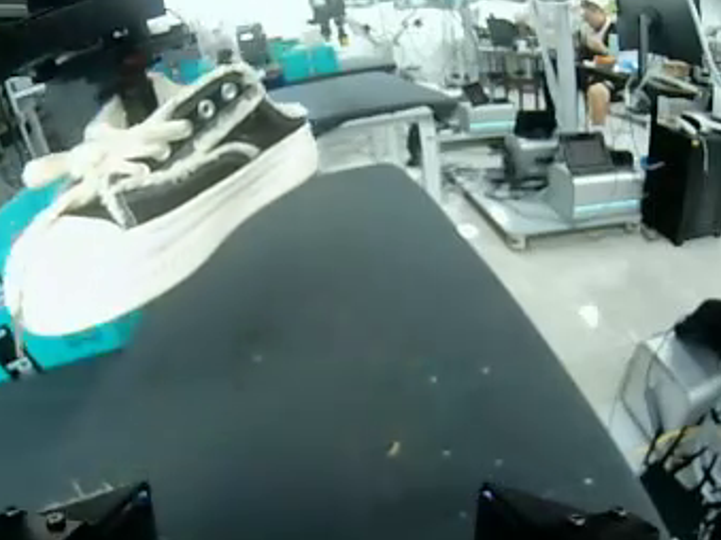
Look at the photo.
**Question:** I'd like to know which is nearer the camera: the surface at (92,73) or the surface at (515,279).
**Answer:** The surface at (92,73).

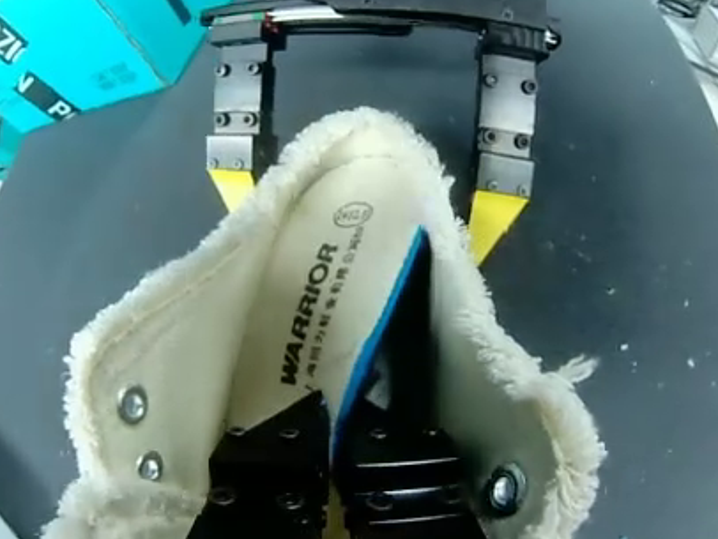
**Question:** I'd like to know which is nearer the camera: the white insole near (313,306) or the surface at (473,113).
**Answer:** The white insole near (313,306).

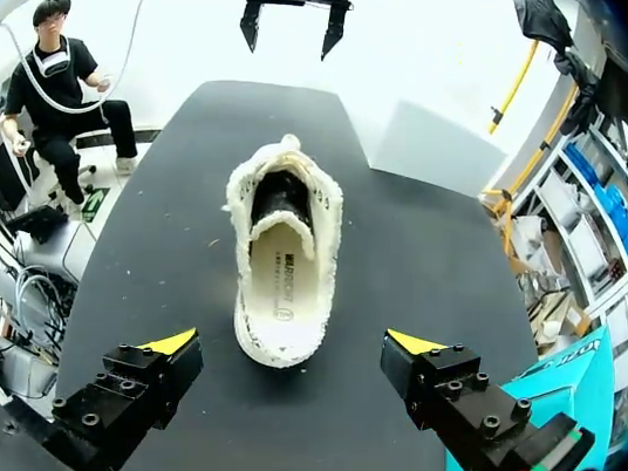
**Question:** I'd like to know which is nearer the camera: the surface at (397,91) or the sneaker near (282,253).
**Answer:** The sneaker near (282,253).

